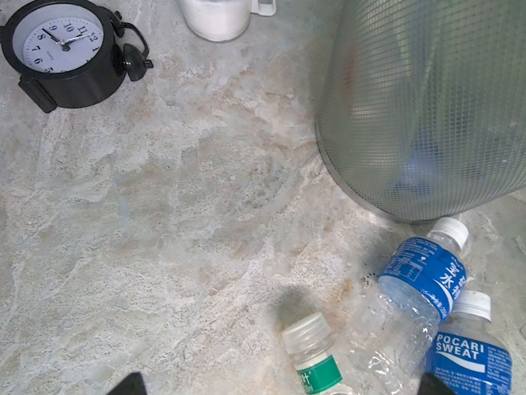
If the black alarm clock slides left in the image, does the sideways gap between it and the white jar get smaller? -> no
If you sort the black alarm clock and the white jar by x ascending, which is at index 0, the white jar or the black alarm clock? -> the black alarm clock
